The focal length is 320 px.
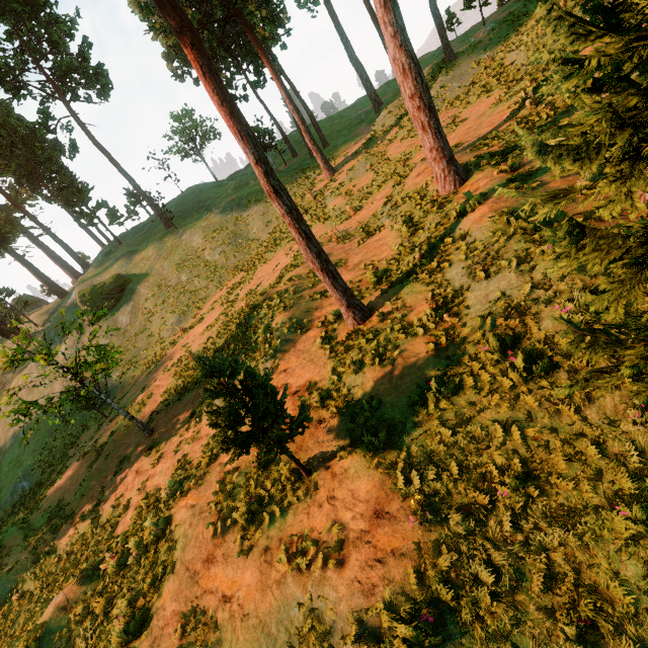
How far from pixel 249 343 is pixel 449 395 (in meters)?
10.0

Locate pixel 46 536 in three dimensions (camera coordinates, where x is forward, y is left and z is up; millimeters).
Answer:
(16094, 13805, -10536)

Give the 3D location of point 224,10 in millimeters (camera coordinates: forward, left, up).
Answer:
(30859, 9499, 29847)

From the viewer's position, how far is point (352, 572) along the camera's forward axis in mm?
5117

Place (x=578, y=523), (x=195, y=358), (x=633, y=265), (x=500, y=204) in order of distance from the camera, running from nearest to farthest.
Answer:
(x=633, y=265) < (x=578, y=523) < (x=195, y=358) < (x=500, y=204)

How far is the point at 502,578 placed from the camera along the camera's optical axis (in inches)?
164

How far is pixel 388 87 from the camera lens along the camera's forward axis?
45.5 metres

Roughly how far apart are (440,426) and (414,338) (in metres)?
2.60

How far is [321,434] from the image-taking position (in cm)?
812

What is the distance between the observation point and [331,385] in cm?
900

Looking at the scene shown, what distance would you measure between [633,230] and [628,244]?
519 cm

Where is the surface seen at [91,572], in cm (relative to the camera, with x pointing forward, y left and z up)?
(1024, 735, -786)

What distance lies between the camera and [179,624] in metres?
6.30

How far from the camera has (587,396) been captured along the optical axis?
15.8 feet

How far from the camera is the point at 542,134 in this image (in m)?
2.46

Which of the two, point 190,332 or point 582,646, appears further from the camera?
point 190,332

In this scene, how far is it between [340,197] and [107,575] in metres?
22.5

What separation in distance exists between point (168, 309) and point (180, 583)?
28822 millimetres

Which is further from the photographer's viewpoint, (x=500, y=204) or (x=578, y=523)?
(x=500, y=204)

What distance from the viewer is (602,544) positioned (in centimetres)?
386

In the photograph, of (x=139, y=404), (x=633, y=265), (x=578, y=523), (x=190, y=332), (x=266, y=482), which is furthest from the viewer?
(x=190, y=332)

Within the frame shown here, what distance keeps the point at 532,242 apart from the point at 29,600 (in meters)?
21.5

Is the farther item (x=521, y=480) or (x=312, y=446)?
(x=312, y=446)
